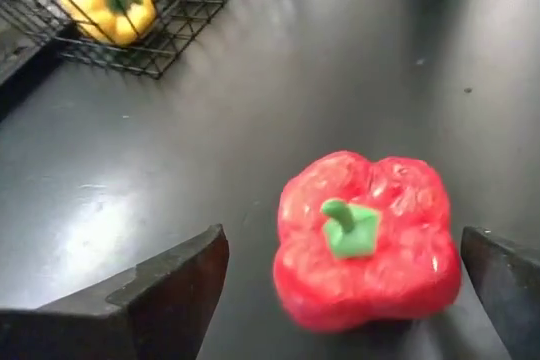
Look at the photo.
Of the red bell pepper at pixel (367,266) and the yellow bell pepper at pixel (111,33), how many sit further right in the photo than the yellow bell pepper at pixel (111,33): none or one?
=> one
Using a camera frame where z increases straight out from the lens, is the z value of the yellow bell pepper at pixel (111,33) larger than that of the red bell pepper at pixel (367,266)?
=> yes
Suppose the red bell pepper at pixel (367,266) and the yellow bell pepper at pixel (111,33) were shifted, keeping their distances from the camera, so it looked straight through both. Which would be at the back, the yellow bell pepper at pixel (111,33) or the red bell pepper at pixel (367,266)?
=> the yellow bell pepper
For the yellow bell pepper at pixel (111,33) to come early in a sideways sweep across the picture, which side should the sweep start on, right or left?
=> left
